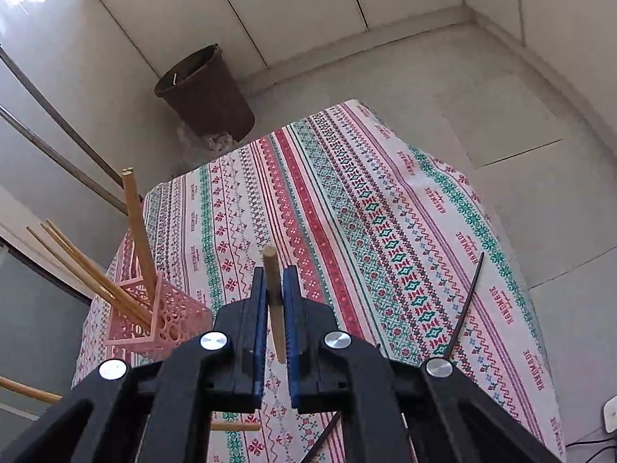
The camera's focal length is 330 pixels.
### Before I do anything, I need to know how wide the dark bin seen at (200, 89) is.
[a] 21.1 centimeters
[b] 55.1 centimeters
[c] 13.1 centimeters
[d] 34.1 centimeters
a

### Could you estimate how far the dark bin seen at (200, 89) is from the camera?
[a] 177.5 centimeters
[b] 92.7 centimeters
b

